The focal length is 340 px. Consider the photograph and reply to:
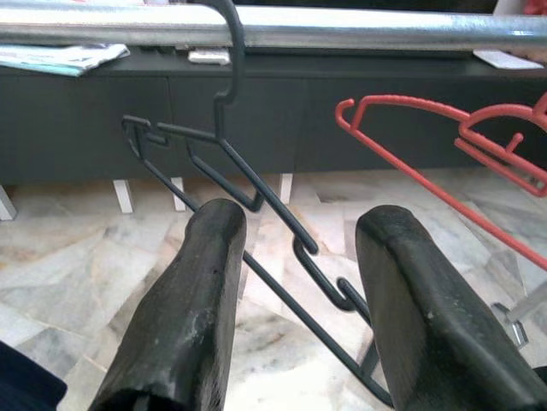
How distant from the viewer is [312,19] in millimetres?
181

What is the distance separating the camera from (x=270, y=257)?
1087mm

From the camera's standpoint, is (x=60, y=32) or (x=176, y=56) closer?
(x=60, y=32)

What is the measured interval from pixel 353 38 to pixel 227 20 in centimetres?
7.3

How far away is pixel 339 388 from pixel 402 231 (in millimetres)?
840

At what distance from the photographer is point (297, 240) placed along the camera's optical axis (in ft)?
0.596

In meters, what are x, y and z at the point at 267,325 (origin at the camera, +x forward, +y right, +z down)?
(0.911, -0.016, 0.306)

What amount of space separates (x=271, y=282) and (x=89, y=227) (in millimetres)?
1078

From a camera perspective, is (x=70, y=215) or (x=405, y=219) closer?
(x=405, y=219)

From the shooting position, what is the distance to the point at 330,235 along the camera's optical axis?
1.181m

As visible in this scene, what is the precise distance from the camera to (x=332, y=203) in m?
1.312

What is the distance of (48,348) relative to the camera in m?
0.822

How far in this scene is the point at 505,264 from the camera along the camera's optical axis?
1.162 meters

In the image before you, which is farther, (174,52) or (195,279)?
(174,52)

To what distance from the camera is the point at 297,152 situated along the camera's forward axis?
105.3 cm

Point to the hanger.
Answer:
(256, 197)

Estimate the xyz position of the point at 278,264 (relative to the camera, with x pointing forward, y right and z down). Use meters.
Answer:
(1.069, 0.016, 0.167)

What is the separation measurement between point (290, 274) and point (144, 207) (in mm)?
572
